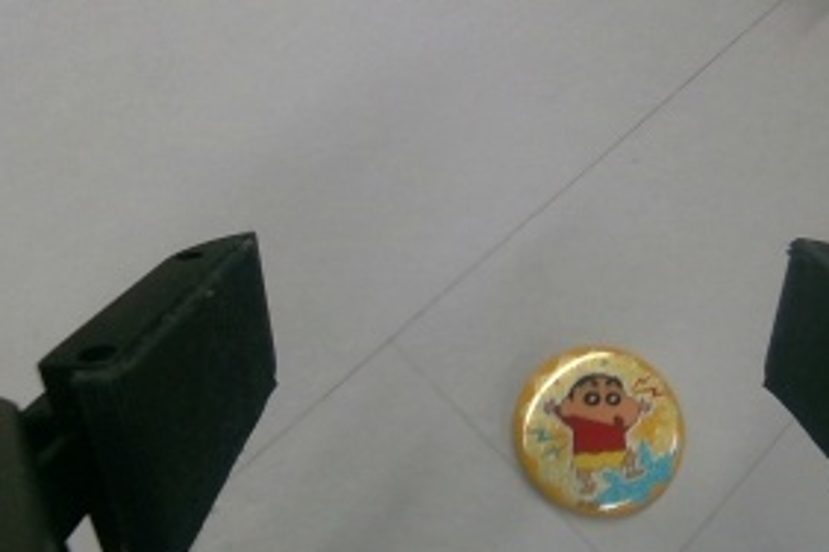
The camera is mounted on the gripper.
How far does the round cartoon badge lie from the point of view of this shot? -> It's about 16.4 centimetres away.
How wide is the round cartoon badge, for grasping purposes? -> Around 4.3 centimetres across.
